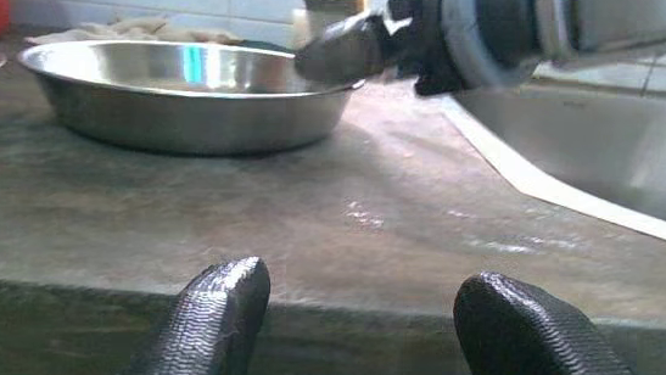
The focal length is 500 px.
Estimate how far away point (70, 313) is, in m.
0.134
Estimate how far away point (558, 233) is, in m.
0.199
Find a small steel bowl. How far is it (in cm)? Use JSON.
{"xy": [212, 100], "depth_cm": 20.5}
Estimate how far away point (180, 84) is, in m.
0.334
